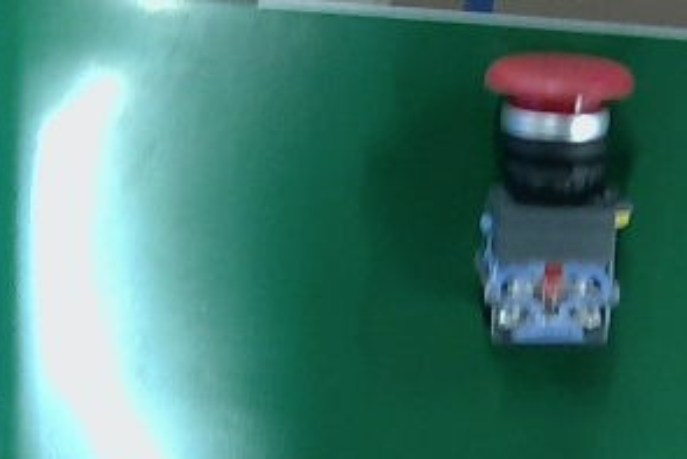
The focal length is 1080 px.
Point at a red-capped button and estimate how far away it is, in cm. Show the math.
Location: (536, 82)
Edges: (487, 83), (632, 83)
Apparent span = 632 − 487 = 145 px
True span ≈ 4.0 cm
Depth = focal length × true span ÷ apparent span = 1080 × 4.0 ÷ 145 = 29.8 cm
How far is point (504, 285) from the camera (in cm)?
30.6
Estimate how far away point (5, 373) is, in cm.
33.1
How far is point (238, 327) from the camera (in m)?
0.329
